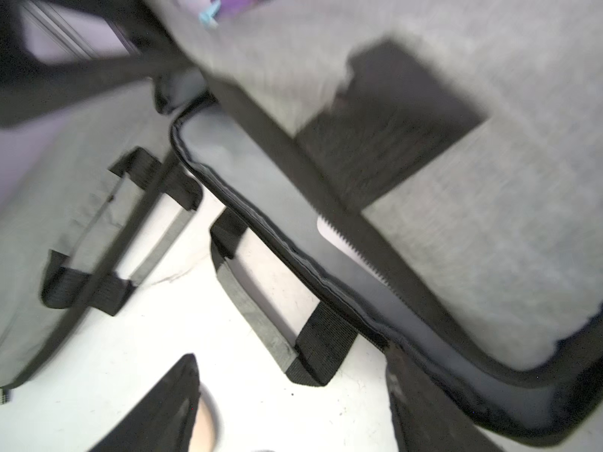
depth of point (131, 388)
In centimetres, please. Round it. Point (131, 388) sits about 23 cm away.
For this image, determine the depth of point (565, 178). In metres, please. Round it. Estimated at 0.08 m.
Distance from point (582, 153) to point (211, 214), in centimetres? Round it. About 28 cm, straight-line.
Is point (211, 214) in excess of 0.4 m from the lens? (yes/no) no
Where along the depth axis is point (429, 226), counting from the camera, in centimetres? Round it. 9 cm.
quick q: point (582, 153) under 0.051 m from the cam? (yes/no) no
